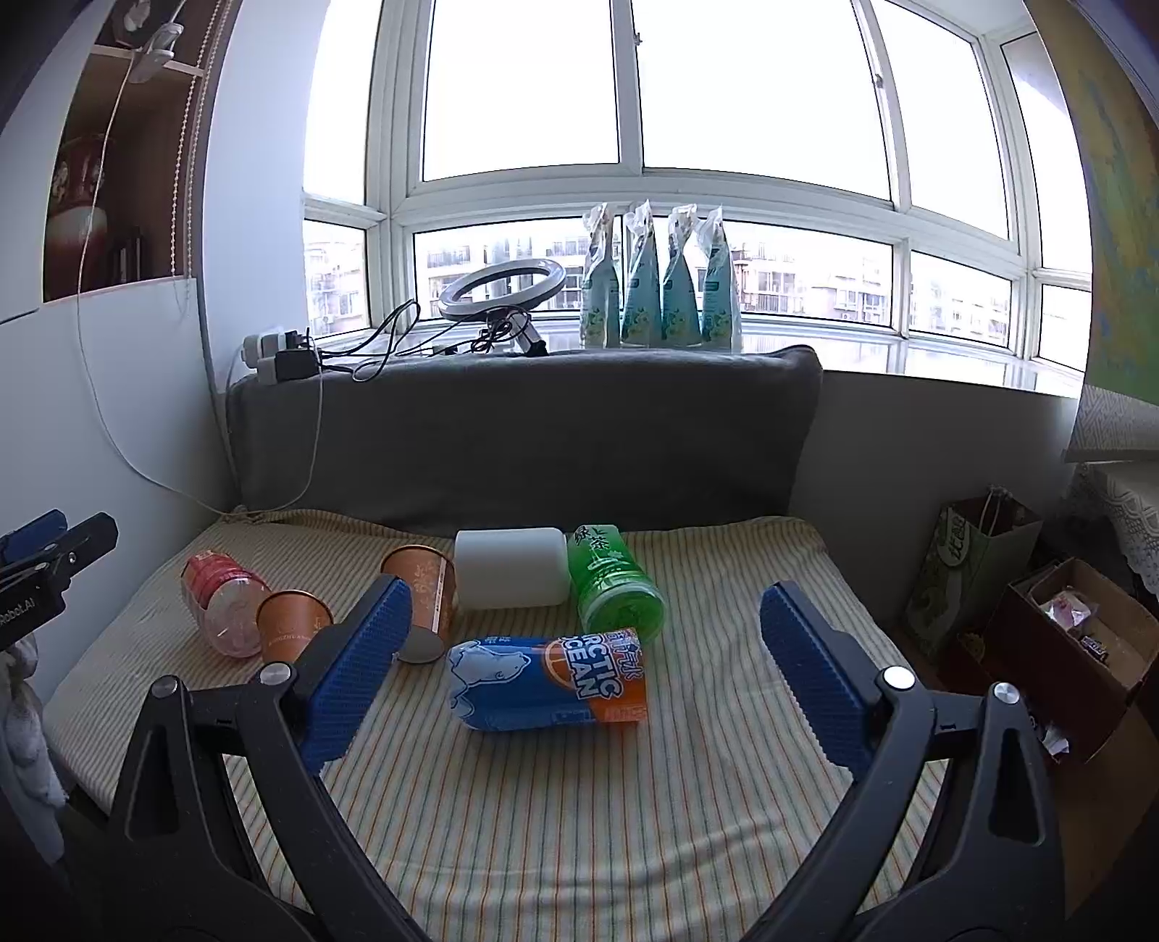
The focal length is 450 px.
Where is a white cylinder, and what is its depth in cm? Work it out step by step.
Position in the image: (500, 567)
Edges: (455, 570), (567, 566)
Size in the image = √((567 - 455)² + (570 - 566)²) = 112 px
Physical size ≈ 9.5 cm
Distance from the camera = focal length · physical size / size in the image = 450 · 9.5 / 112 = 38.2 cm
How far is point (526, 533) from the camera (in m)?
0.38
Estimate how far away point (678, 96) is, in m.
0.98
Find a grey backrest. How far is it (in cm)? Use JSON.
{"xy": [634, 440], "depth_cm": 52.1}
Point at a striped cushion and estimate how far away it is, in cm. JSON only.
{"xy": [670, 825], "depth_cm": 18.7}
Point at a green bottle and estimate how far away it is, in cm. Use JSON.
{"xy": [617, 593], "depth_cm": 31.4}
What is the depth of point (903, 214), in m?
1.01
